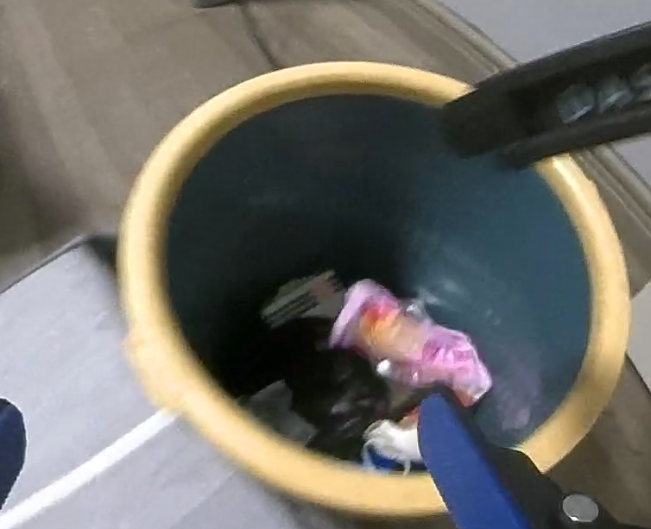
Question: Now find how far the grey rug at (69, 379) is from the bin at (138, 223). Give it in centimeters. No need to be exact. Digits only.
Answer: 8

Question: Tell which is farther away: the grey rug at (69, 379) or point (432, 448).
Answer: grey rug at (69, 379)

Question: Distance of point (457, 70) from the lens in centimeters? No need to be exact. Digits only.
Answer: 76

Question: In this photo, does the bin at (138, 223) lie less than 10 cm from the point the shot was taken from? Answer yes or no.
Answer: no

